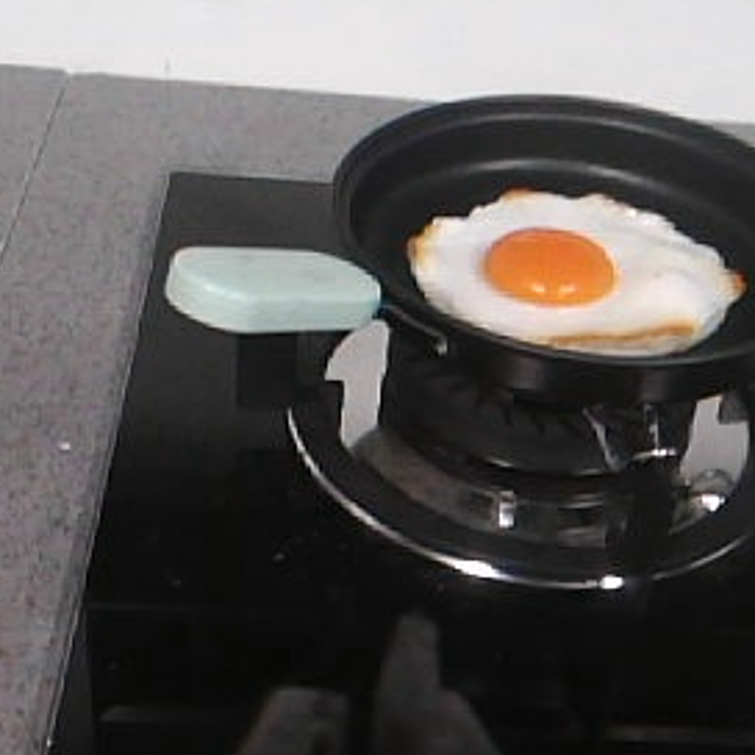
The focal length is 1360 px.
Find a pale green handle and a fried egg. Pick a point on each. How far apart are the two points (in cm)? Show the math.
Pale green handle: pixel (228, 287), depth ≈ 33.3 cm
Fried egg: pixel (550, 270), depth ≈ 42.8 cm
Gap across the image ≈ 9.3 cm
Depth gap = 42.8 − 33.3 = 9.5 cm
Total distance = √(gap across the image² + depth gap²) = √(9.3² + 9.5²) = 13.3 cm
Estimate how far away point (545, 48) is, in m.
0.681
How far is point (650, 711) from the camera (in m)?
0.392
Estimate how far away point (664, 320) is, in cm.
41.9
